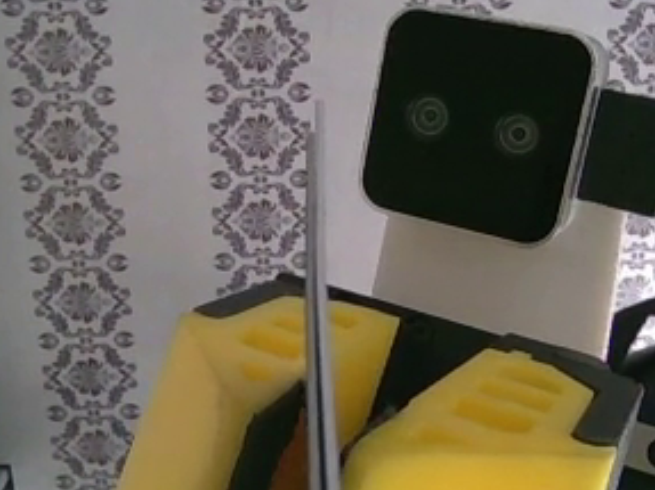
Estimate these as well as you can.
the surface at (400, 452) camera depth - 10 cm
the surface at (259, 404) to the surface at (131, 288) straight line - 56 cm
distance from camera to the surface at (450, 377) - 13 cm
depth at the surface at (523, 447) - 11 cm
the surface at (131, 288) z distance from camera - 66 cm
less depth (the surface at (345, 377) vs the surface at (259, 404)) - the surface at (259, 404)
